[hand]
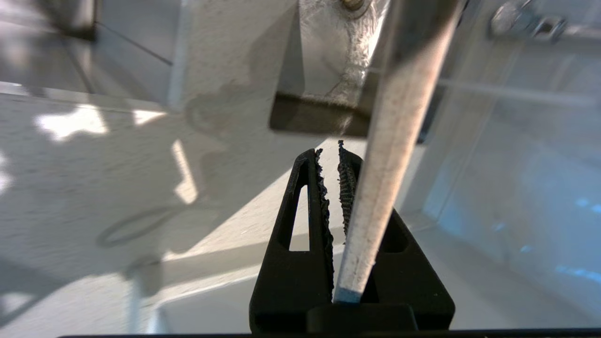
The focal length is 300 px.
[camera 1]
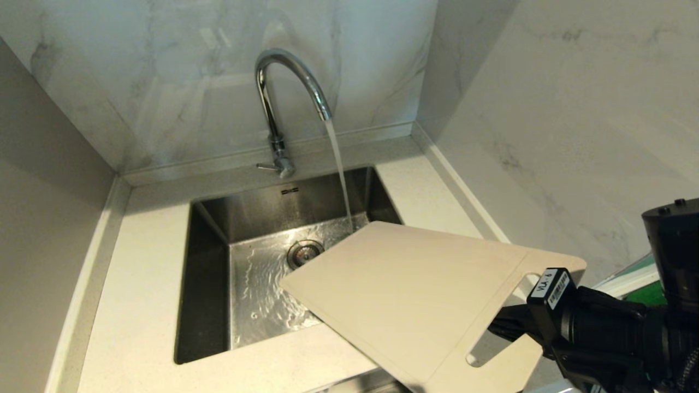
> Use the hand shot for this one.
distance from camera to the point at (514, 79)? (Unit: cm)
The depth is 58.6 centimetres.
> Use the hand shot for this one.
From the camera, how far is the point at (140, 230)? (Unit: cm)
30.8 centimetres from the camera.
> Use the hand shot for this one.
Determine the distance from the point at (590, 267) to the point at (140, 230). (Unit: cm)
71.8 centimetres
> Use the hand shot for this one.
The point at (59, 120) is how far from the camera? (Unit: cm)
It's 22.8 centimetres away.
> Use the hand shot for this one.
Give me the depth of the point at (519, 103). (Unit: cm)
58.8 centimetres or so.
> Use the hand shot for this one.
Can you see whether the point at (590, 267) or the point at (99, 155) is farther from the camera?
The point at (590, 267) is the farther one.
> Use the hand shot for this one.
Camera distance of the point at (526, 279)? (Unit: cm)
The point at (526, 279) sits about 58.4 centimetres away.
